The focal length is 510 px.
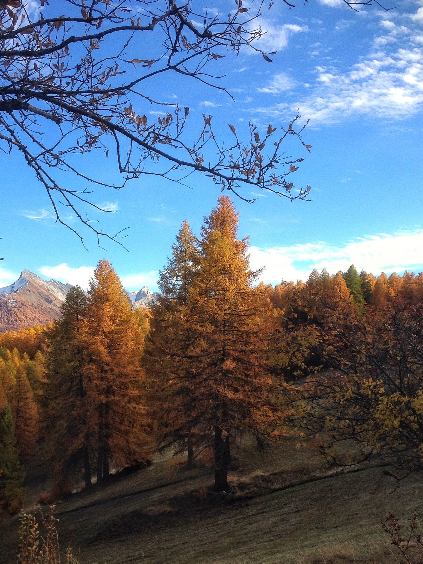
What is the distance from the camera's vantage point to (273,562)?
850cm

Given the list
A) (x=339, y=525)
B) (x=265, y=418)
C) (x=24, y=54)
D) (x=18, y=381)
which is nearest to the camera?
(x=24, y=54)

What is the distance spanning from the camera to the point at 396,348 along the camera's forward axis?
24.5 ft

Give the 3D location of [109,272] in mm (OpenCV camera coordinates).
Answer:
(-5007, -405, 25027)

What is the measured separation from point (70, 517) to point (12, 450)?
10619 mm

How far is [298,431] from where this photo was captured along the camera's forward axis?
7950mm

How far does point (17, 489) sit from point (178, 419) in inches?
601

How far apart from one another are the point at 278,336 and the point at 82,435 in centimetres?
1777

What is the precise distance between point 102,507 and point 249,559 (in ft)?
42.6

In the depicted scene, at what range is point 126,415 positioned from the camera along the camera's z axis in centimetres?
2501

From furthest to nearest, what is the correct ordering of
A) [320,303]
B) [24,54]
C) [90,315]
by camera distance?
[90,315]
[320,303]
[24,54]

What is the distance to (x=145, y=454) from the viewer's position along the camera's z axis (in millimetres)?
26132

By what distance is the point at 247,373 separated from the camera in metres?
18.1

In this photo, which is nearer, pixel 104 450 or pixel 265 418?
pixel 265 418

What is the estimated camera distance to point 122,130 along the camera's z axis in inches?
142

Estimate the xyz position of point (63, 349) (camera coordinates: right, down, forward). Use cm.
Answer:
(-761, 348, 2557)

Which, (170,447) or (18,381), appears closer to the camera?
(170,447)

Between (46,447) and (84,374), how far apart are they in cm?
498

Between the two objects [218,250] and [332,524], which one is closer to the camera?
[332,524]

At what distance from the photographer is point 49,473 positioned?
27.6 m

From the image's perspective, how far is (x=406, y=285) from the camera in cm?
6728

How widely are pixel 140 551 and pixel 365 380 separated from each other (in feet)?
33.9

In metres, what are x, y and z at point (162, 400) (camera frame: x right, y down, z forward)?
(-2.14, 5.20, 21.79)
